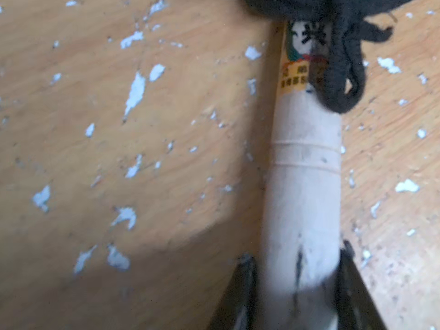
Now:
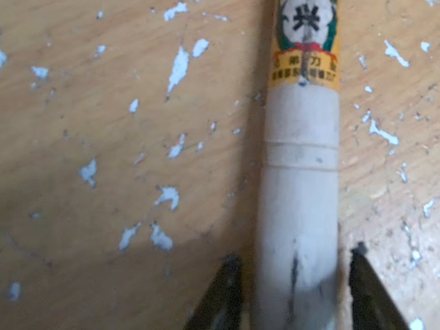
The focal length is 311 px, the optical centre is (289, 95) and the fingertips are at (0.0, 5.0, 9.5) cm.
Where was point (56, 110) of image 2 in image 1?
[8, 138]
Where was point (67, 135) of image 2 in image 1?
[20, 162]
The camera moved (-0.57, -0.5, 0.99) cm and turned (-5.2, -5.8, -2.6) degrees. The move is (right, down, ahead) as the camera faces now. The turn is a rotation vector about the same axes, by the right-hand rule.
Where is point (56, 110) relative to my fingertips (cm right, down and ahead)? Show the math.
Match in image 1: (8, 138)
Lens distortion: small, but non-square pixels can throw off triangulation
Depth by eye ≈ 10.0 cm
Right of the camera = (x - centre x) × depth / focal length = (56 - 289) × 10.0 / 311 = -7.5 cm
Down from the camera = (y - centre y) × depth / focal length = (110 - 95) × 10.0 / 311 = 0.5 cm
From the fingertips = (right, down, depth) - fingertips = (-7.5, 0.5, 10.0) - (0.0, 5.0, 9.5) = (-7.5, -4.5, 0.5) cm
If I closed now, would that point be between the fingertips? no
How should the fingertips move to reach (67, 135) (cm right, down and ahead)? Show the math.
Match in image 1: (20, 162)
Lens distortion: small, but non-square pixels can throw off triangulation
Depth by eye ≈ 9.9 cm
Right of the camera = (x - centre x) × depth / focal length = (67 - 289) × 9.9 / 311 = -7.1 cm
Down from the camera = (y - centre y) × depth / focal length = (135 - 95) × 9.9 / 311 = 1.3 cm
From the fingertips = (right, down, depth) - fingertips = (-7.1, 1.3, 9.9) - (0.0, 5.0, 9.5) = (-7.1, -3.7, 0.4) cm
If I closed now, would that point be between the fingertips? no
